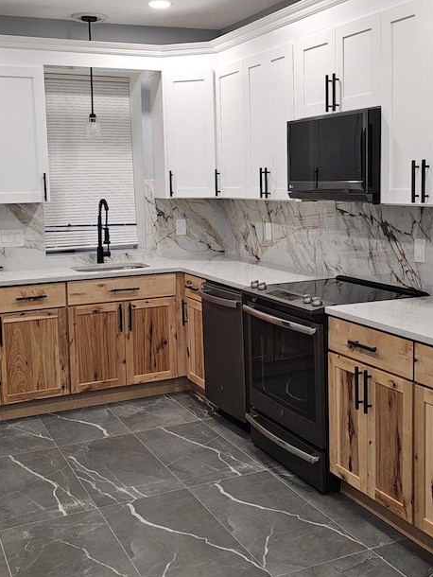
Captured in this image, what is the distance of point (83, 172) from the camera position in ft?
17.4

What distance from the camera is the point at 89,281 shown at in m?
4.65

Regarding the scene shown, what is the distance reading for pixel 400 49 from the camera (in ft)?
10.1

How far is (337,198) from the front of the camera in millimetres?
3497

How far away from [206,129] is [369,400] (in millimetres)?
2613

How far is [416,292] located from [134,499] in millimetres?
1657

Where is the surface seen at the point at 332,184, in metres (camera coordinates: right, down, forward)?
(0.57, -0.51, 3.49)

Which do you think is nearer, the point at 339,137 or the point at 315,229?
the point at 339,137

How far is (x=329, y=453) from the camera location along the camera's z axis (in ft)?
10.8

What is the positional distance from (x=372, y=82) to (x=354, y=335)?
3.87 ft

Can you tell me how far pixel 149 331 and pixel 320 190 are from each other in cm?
180

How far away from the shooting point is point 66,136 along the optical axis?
5234 millimetres

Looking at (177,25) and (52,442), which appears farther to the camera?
(177,25)

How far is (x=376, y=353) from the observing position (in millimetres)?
2899

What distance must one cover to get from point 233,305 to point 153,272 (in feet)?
3.09

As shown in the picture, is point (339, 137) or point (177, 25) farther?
point (177, 25)

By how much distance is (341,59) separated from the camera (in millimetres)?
3475

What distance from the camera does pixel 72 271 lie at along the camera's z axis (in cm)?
492

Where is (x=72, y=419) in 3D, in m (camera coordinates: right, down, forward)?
(-0.91, 0.83, 4.60)

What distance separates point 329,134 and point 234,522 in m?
1.87

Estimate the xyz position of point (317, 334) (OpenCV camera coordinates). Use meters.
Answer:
(0.45, 0.21, 3.23)

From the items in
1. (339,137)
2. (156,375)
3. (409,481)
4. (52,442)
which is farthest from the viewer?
(156,375)

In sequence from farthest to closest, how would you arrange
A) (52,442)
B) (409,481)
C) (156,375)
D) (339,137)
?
(156,375) → (52,442) → (339,137) → (409,481)
